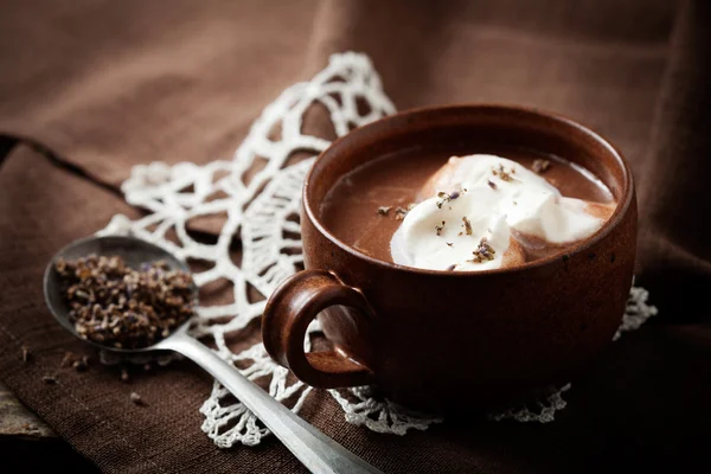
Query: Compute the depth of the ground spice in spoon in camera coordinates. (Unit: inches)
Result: around 16.1 inches
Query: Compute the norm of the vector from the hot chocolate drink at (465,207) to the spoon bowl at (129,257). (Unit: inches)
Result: around 5.2 inches
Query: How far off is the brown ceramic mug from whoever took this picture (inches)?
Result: around 13.2 inches
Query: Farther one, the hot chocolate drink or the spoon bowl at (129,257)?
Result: the spoon bowl
